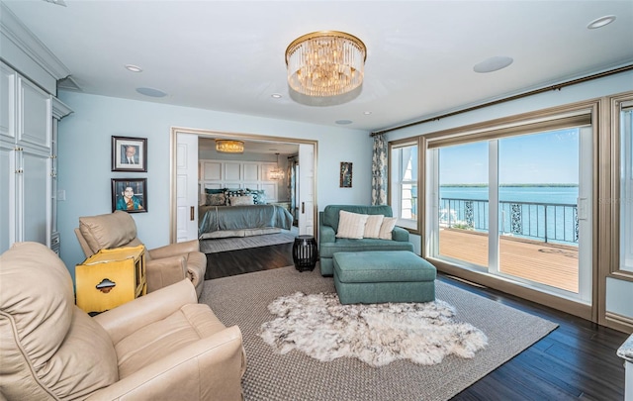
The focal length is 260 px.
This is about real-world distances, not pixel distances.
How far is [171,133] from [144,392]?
3.64 meters

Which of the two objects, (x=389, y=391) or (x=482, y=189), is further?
(x=482, y=189)

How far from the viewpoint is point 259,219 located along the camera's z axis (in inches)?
267

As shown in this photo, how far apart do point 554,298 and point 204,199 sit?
7961 millimetres

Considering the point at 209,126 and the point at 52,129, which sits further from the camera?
the point at 209,126

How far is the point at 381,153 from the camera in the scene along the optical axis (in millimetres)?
5121

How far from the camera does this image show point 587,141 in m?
2.73

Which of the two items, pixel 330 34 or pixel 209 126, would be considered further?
pixel 209 126

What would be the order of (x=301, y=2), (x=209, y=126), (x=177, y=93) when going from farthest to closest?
(x=209, y=126) → (x=177, y=93) → (x=301, y=2)

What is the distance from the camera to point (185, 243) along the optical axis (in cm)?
323

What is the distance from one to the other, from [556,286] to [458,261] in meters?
1.17

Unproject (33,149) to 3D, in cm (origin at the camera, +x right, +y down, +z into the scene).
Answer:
(-240, -44, 223)

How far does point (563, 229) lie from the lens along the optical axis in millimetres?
3936

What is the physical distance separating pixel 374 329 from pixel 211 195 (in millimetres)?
6639

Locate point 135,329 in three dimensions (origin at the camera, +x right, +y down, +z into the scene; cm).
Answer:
(-106, 75, 154)

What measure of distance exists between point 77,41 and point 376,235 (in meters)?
3.92

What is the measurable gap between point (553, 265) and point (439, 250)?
1.42 meters

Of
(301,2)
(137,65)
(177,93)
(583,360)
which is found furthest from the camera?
(177,93)

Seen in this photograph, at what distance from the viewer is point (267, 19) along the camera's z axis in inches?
71.9

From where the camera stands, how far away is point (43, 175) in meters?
2.43

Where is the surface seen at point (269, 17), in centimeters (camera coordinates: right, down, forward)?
(-32, -125, 180)

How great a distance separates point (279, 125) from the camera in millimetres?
4551

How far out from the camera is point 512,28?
75.0 inches
